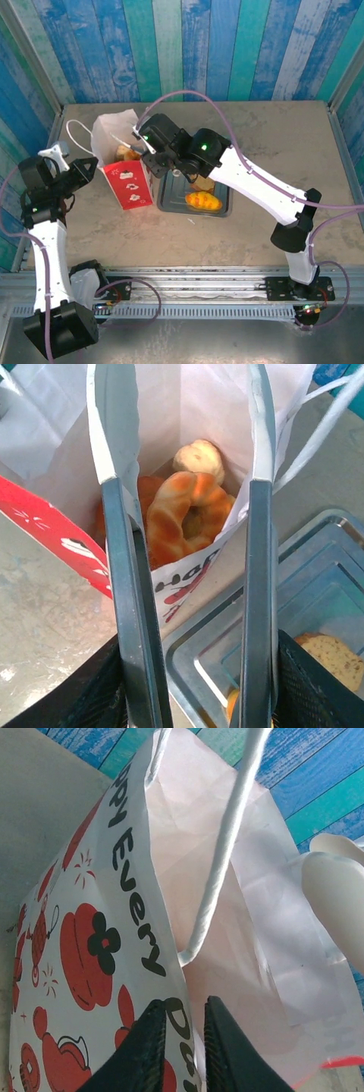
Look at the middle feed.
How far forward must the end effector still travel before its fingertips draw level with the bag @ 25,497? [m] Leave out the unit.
0.068
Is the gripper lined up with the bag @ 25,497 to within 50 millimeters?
nope
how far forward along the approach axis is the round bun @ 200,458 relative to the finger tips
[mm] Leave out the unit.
272
